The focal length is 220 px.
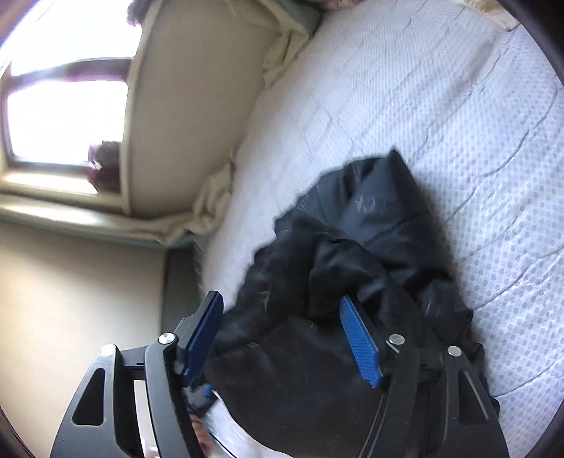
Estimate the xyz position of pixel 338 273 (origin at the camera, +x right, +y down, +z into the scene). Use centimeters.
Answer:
(3.4, 1.9, 12.2)

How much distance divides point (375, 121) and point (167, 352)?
0.264 m

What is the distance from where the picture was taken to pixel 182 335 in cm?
7.5

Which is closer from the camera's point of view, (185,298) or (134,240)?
(134,240)

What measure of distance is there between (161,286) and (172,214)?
0.421 meters

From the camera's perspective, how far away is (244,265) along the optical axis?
568 millimetres

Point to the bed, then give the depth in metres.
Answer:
(423,88), 0.135 metres

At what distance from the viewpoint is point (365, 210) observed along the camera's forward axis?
0.505ft

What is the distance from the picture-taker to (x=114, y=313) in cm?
89.3

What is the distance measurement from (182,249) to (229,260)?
0.719 m

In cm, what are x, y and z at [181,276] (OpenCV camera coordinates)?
(-57.1, 20.8, 116.8)

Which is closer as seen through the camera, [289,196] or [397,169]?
[397,169]

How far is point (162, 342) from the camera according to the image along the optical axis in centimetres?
6.8

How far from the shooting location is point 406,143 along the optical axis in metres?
0.164

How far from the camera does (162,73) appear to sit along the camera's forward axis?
19.95 inches

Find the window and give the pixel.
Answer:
(63, 112)

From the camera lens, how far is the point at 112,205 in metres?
0.945

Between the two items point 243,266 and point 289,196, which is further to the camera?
point 243,266

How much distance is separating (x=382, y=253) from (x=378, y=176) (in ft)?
0.197
